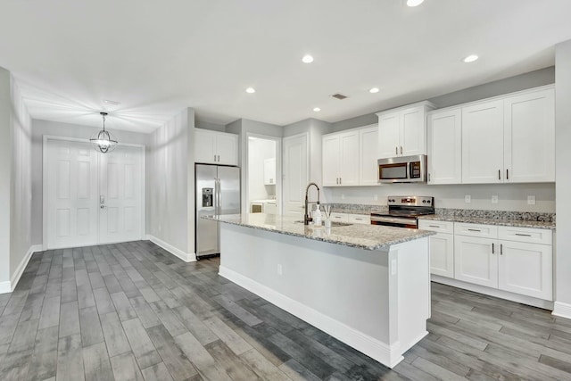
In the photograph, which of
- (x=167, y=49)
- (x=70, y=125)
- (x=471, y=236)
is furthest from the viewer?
(x=70, y=125)

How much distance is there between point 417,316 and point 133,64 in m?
3.89

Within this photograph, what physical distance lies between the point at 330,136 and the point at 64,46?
13.8 ft

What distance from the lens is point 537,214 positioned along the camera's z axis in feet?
11.2

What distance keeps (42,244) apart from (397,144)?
23.4 feet

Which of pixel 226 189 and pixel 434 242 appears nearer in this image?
pixel 434 242

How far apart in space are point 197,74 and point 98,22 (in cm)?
119

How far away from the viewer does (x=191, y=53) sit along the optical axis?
292 centimetres

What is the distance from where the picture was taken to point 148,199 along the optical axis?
683 centimetres

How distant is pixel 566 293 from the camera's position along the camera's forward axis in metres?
2.72

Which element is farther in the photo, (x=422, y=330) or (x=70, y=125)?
(x=70, y=125)

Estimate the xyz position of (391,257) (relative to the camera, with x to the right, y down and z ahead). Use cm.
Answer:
(77, 49, 199)

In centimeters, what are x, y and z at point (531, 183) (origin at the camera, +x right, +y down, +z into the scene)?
(304, -9, 339)

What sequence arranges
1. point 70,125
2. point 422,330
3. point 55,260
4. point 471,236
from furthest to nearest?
1. point 70,125
2. point 55,260
3. point 471,236
4. point 422,330

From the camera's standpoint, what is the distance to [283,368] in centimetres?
195

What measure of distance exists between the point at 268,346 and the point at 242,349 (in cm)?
21

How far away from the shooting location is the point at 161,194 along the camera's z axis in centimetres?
598

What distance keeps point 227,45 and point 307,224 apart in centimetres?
202

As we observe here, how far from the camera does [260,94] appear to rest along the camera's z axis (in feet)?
13.7

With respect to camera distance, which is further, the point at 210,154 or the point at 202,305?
the point at 210,154

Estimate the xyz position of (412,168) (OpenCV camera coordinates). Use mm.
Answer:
(1949, -342, 4207)

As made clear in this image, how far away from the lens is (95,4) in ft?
7.04

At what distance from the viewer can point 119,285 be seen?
12.0 feet
